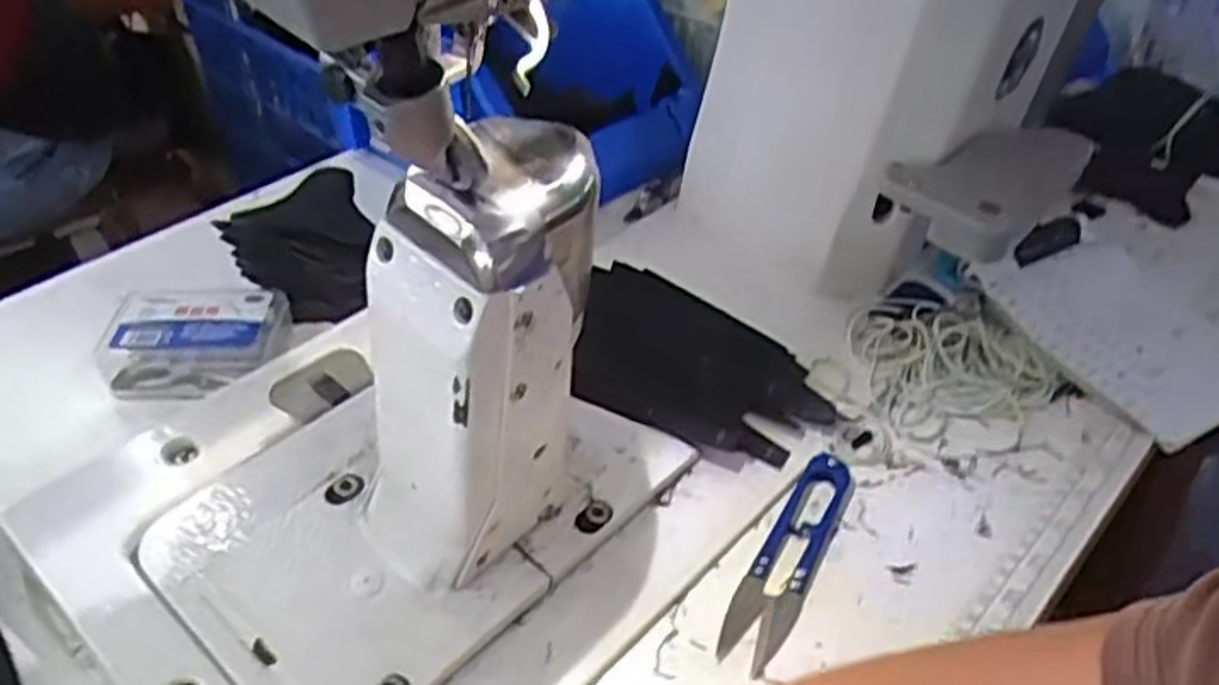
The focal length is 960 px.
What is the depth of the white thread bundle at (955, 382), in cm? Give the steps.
Edges: (868, 377), (1060, 377)
Actual span ≈ 10.5 cm
Span in the image = 1060 − 868 = 192 px
Depth = focal length × actual span / span in the image = 960 × 10.5 / 192 = 52.5 cm
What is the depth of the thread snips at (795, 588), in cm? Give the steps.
Edges: (825, 452), (721, 661)
Actual span ≈ 10.4 cm
Span in the image = √((825 − 721)² + (661 − 452)²) = 233 px
Depth = focal length × actual span / span in the image = 960 × 10.4 / 233 = 42.8 cm
